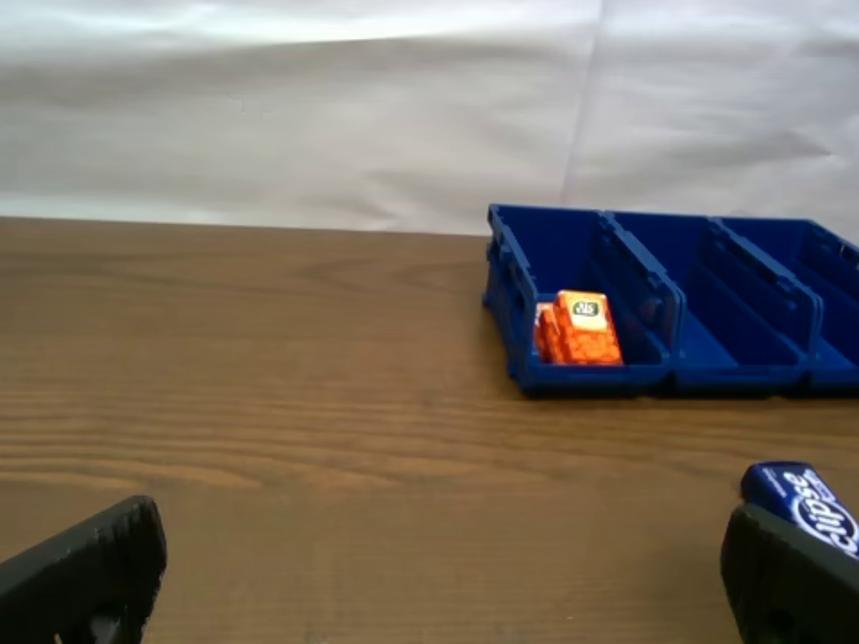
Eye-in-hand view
- Q: how far are the fingertips from the blue tray at <756, 305>?
- 0.419 meters
